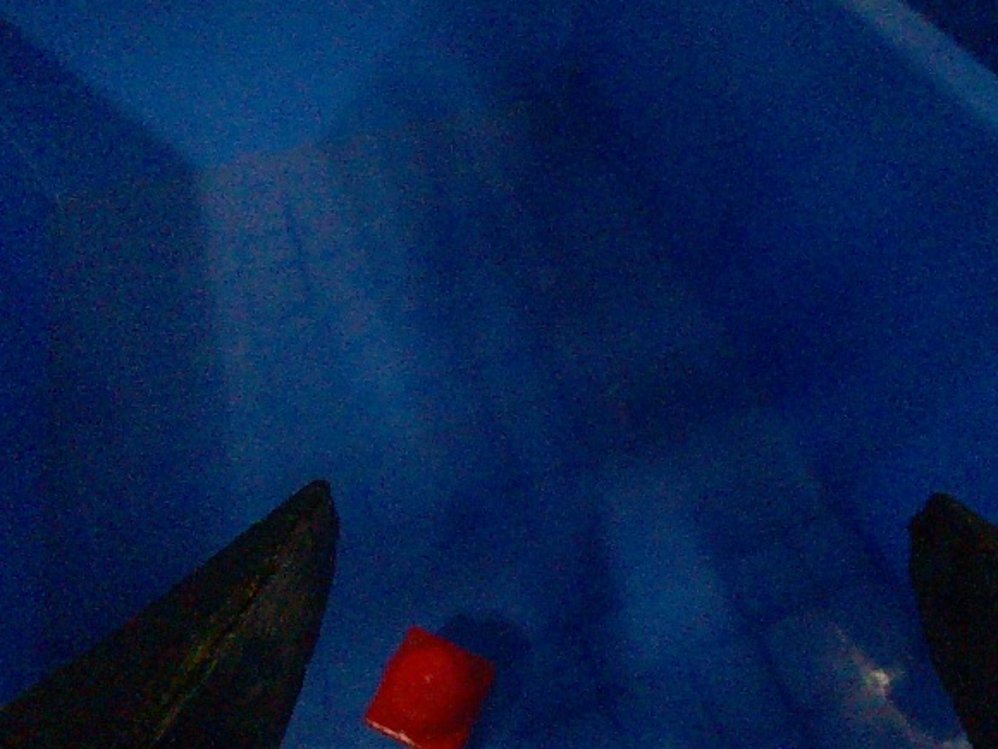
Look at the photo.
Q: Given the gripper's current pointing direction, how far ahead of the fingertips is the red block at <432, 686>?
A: 4.7 centimeters
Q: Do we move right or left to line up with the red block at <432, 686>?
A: Left
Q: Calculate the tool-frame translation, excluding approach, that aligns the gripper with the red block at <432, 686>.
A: Left 4.8 centimeters, down 11.7 centimeters
